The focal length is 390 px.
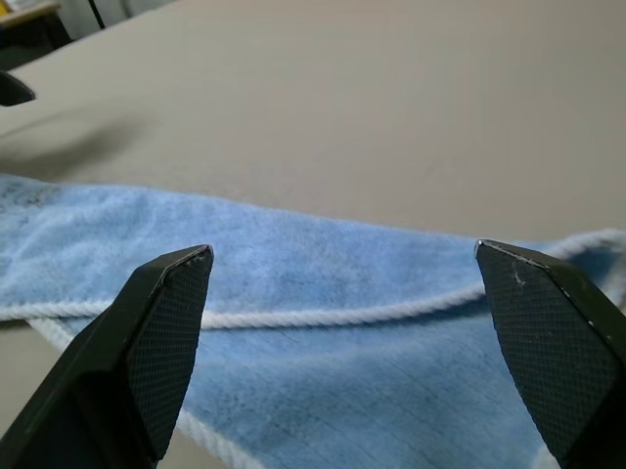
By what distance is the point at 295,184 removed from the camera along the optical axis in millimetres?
292

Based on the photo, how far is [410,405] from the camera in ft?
0.509

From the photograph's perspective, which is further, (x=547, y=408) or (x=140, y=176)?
(x=140, y=176)

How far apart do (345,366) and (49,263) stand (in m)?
0.220

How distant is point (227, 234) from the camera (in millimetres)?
254

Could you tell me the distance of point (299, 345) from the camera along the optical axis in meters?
0.185

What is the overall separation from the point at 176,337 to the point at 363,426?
0.105 meters

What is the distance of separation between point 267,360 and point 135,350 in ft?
0.417

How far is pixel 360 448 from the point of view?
0.147 metres

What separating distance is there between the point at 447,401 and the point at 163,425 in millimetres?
122

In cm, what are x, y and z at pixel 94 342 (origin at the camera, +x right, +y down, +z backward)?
(-3.3, 1.7, -6.1)

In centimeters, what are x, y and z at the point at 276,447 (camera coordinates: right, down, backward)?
(-1.2, 8.3, -15.2)

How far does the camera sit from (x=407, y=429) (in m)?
0.149

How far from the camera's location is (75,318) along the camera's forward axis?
0.757 ft

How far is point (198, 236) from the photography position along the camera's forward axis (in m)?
0.257

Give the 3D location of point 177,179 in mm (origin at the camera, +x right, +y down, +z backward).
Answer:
(-108, -47, -323)

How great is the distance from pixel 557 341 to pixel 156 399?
73 mm

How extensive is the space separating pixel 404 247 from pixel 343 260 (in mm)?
36

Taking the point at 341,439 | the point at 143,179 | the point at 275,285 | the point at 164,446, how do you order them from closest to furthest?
the point at 164,446, the point at 341,439, the point at 275,285, the point at 143,179

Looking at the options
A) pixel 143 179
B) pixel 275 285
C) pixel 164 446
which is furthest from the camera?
pixel 143 179

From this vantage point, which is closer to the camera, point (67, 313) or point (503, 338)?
point (503, 338)

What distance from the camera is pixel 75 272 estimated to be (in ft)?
0.832
